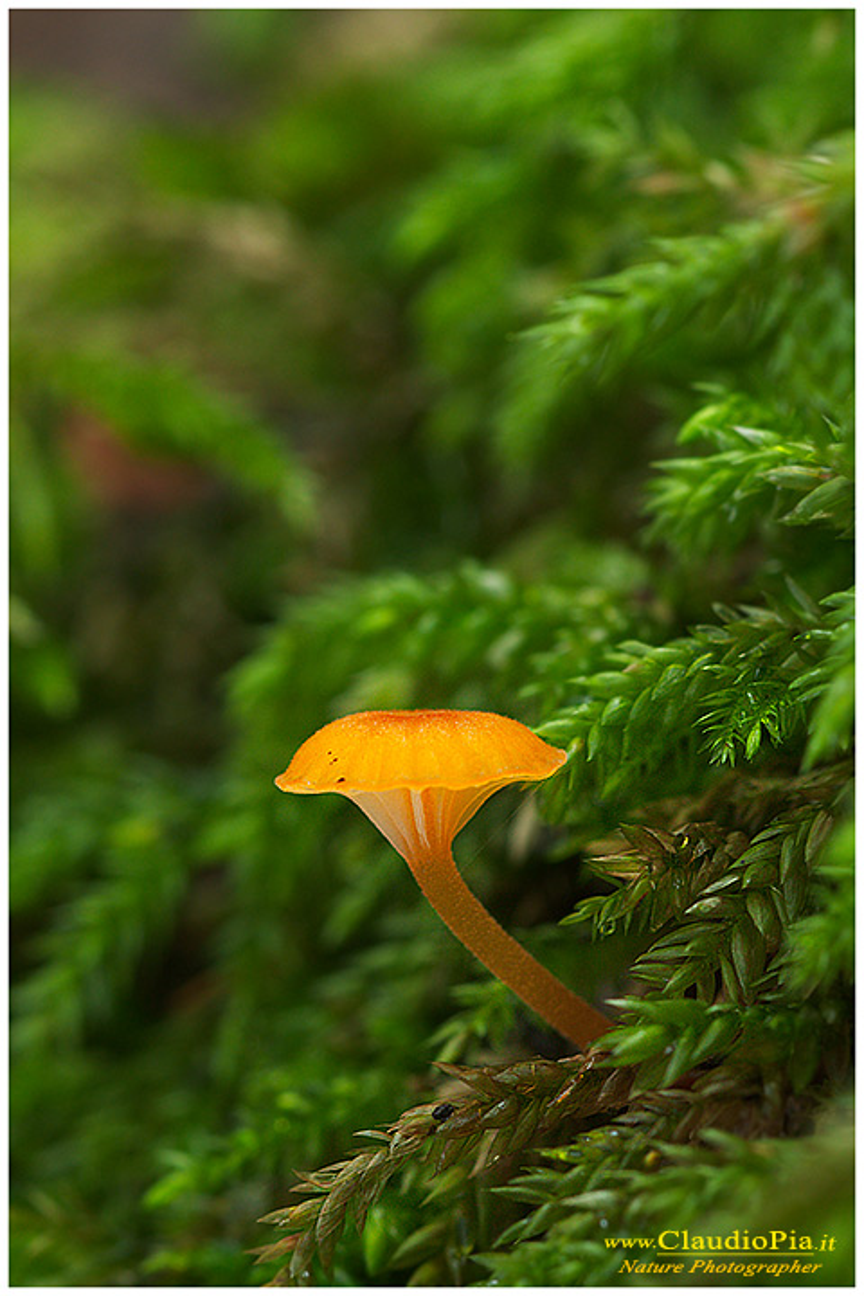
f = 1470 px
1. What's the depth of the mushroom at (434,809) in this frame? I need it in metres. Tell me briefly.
About 0.066 metres.
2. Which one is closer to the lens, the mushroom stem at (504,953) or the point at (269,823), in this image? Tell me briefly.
That would be the mushroom stem at (504,953).
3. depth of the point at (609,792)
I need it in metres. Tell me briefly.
Around 0.071 metres.
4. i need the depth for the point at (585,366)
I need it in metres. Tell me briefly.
Approximately 0.087 metres.
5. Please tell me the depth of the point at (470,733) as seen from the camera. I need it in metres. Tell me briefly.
Depth: 0.064 metres.
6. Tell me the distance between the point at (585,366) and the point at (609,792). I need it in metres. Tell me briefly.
Around 0.029 metres, point to point.
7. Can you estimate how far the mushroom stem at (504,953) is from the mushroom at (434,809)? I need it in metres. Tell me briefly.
roughly 0.008 metres
